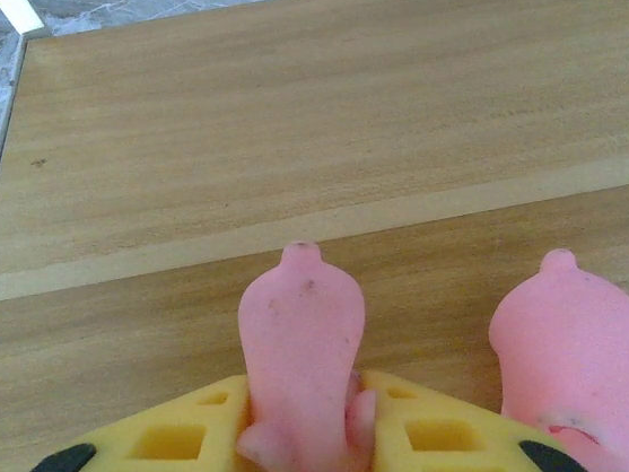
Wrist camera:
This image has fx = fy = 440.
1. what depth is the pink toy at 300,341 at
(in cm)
7.6
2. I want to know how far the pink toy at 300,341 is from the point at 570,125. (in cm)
12.0
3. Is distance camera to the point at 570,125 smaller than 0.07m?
no
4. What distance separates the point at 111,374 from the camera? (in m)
0.109
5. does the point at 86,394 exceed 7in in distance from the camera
no
